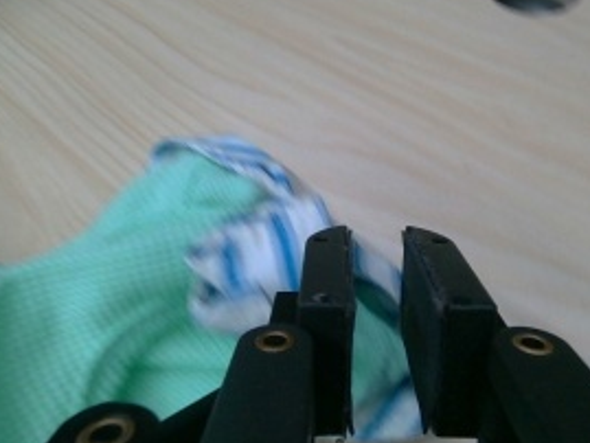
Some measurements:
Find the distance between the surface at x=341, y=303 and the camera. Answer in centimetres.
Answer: It's 7.4 cm away.
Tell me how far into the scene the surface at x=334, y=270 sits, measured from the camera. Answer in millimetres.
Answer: The camera is 86 mm from the surface at x=334, y=270.
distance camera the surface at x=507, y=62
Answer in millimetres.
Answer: 216 mm from the camera.
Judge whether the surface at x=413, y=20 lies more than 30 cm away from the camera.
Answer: no
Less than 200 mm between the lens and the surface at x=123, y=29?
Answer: no
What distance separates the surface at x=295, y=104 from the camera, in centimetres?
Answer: Somewhere near 22.4 cm.
